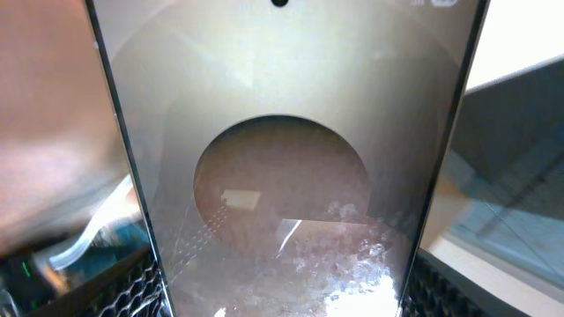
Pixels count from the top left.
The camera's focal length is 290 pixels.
[request] I need to know whether the phone is less than 0.094 m from the hand's fingertips. Yes or no?
[reply] Yes
